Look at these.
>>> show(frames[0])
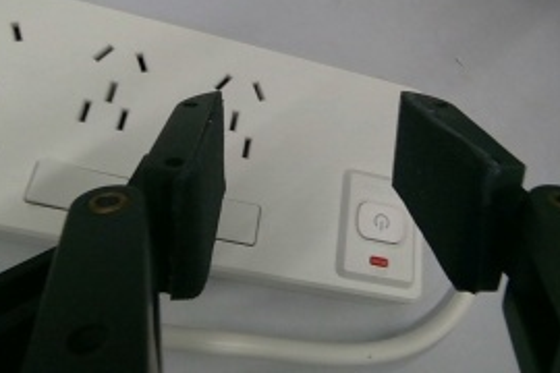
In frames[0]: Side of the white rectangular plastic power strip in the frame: left.
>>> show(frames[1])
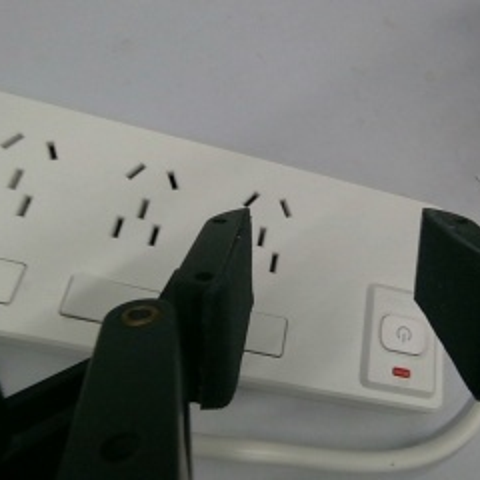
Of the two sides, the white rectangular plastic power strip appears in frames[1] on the left.
